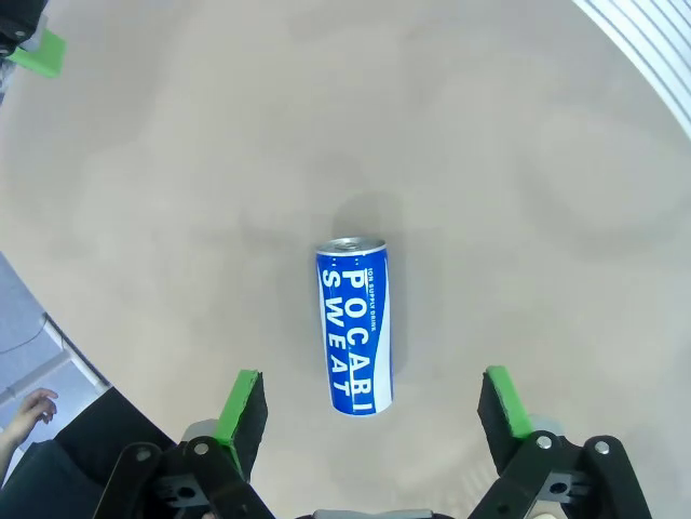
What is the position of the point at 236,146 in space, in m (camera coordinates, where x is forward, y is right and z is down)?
(0.300, -0.087, -0.097)

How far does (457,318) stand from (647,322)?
0.185m

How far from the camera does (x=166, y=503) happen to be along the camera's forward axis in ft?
0.280

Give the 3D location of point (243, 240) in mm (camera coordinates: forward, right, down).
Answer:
(320, -84, -22)

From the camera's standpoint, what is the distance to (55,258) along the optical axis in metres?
0.368

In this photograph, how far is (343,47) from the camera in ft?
0.871

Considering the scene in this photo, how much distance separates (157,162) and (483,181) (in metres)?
0.275

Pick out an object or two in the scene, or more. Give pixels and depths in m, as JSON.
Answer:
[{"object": "can", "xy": [355, 328], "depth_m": 0.267}]

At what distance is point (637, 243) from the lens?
262mm

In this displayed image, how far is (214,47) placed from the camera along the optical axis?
0.920 ft

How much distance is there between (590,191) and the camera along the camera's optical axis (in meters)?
0.260

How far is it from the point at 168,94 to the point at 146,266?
0.162 meters

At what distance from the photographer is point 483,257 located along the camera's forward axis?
28.9 centimetres

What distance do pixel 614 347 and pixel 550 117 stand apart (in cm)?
20.8

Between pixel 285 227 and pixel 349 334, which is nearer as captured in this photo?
pixel 349 334

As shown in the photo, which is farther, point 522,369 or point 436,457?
point 436,457

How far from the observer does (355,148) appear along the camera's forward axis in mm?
285
